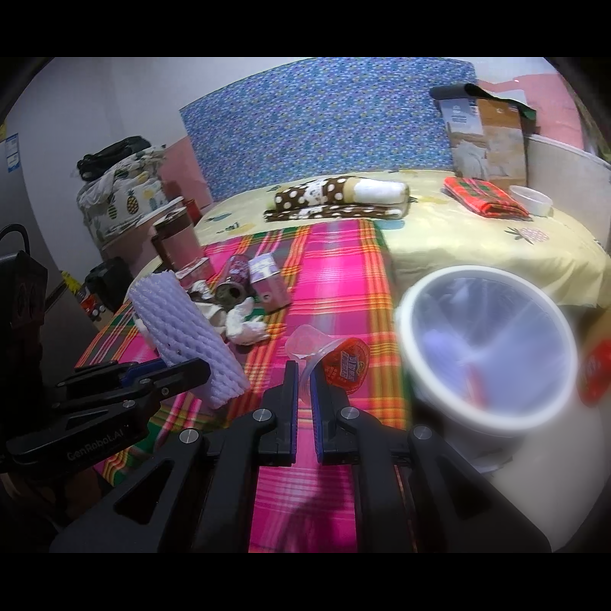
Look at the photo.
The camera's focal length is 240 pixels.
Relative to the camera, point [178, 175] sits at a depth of 1348 mm.
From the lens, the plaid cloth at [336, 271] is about 339 mm away.
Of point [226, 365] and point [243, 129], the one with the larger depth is point [243, 129].
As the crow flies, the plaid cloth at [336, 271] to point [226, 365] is 231 mm.
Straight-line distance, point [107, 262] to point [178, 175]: 829 mm.
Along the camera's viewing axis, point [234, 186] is 1391 mm out.
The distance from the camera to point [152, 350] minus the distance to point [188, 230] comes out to -155 mm.
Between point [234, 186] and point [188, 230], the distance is 1162 mm.
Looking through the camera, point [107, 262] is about 984 mm away.
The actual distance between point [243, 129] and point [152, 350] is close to 1442 mm.
